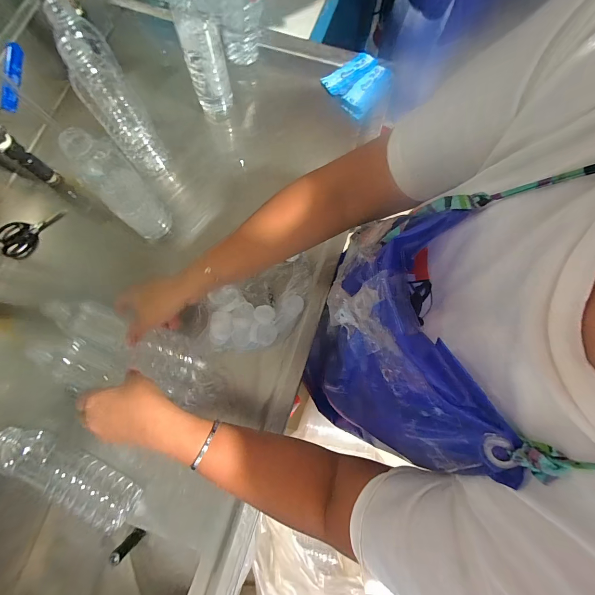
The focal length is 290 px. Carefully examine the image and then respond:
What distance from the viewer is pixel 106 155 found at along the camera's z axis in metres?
0.340

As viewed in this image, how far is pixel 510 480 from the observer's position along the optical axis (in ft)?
0.480

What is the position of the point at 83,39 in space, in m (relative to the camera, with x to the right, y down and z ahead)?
(-0.276, -0.333, 0.377)

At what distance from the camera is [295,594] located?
845 mm

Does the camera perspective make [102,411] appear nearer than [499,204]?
No

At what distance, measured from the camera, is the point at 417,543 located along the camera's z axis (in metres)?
0.182

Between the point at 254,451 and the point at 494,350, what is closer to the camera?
the point at 494,350

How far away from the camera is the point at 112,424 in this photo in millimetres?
311

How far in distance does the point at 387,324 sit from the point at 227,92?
1.771 feet

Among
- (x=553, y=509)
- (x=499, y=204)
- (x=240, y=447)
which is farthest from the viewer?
(x=240, y=447)

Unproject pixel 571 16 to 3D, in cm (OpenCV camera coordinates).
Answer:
(14.4, -14.8, 15.4)

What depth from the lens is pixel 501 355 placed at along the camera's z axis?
0.158 m

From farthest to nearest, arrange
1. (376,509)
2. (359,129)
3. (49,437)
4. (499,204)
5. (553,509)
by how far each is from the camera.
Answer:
(359,129), (49,437), (376,509), (499,204), (553,509)

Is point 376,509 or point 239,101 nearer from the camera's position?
point 376,509

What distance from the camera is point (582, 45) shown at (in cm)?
14.8

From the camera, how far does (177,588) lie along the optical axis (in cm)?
72.0

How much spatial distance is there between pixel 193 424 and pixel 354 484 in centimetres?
18.4

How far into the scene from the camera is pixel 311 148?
0.548 meters

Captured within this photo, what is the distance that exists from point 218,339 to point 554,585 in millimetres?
414

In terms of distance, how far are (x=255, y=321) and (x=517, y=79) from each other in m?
0.382

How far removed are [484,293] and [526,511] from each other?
0.367ft

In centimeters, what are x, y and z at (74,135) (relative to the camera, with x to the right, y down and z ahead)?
(-23.9, -17.3, 31.3)

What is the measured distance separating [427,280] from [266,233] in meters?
0.184
